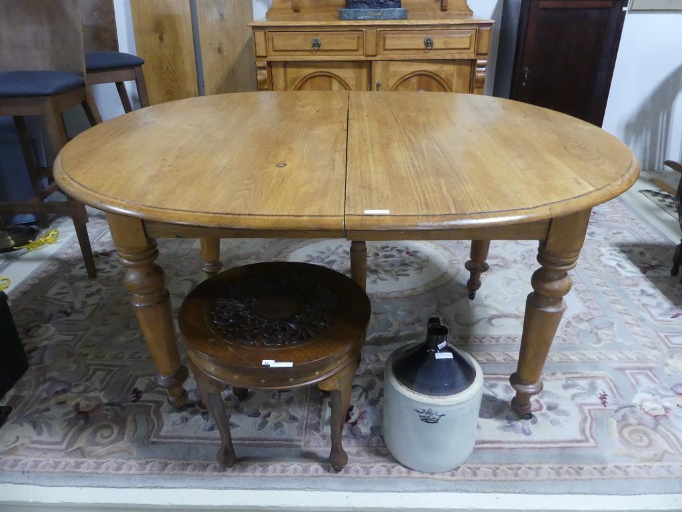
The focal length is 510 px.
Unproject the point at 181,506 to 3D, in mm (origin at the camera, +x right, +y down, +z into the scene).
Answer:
(-362, 569, 1147)

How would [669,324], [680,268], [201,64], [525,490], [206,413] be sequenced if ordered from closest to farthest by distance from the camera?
[525,490]
[206,413]
[669,324]
[680,268]
[201,64]

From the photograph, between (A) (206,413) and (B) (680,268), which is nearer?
(A) (206,413)

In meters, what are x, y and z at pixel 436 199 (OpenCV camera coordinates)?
(0.18, -0.10, 0.94)

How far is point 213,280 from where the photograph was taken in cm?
130

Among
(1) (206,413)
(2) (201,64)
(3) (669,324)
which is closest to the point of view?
(1) (206,413)

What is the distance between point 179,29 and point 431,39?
149 cm

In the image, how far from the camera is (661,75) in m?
3.10

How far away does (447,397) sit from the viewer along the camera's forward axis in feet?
3.61

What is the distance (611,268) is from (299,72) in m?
1.74

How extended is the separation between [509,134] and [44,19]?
200cm

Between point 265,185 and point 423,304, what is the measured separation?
1031mm

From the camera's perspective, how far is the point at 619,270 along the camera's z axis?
82.2 inches

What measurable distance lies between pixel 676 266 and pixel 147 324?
1996 millimetres

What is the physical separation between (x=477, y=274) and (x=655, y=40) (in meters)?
2.24

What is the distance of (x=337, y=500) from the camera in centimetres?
115

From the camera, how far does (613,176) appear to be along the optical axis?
103 centimetres

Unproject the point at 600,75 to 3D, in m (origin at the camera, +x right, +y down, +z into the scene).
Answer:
(1.38, -0.96, 2.69)

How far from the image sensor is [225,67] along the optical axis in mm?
3037

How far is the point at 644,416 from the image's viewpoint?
137 cm

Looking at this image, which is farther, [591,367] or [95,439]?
[591,367]

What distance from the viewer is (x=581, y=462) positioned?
124cm

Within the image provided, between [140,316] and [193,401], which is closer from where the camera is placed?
[140,316]
